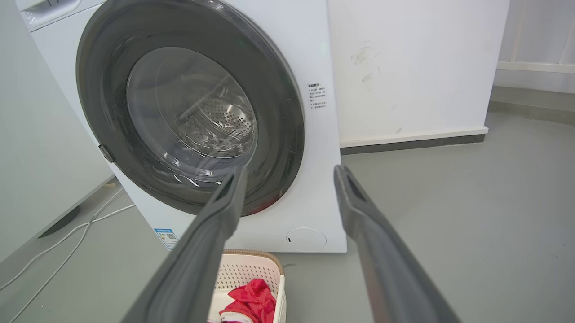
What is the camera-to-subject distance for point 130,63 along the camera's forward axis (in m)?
0.42

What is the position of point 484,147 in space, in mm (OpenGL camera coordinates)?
(903, 56, -974)

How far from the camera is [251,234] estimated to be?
0.66m

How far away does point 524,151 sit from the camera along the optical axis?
89.1 centimetres

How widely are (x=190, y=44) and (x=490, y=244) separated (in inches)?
35.24

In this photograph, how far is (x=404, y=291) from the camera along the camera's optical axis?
57 millimetres

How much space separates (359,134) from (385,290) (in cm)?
107.0

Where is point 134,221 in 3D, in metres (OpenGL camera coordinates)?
(-0.699, -0.287, -1.019)

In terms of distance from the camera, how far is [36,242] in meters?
1.03

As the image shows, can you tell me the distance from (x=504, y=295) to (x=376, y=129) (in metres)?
0.72

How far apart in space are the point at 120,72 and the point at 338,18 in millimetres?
757

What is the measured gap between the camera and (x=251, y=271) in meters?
0.59

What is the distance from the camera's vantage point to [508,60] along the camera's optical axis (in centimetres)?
114.1

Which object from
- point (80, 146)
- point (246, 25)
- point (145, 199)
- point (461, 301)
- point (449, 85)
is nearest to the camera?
point (246, 25)

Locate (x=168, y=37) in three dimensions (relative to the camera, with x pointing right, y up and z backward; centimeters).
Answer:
(-19.9, 21.0, -37.4)

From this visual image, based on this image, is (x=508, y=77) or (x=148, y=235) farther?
(x=508, y=77)

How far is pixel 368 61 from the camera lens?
0.90 meters

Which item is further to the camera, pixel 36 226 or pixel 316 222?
pixel 36 226

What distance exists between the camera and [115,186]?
134.9 cm

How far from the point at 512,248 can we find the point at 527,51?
1.17 meters

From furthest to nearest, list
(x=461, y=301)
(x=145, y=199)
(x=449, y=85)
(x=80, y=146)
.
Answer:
(x=80, y=146)
(x=449, y=85)
(x=145, y=199)
(x=461, y=301)

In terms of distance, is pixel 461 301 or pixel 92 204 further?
pixel 92 204

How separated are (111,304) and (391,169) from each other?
3.741 ft
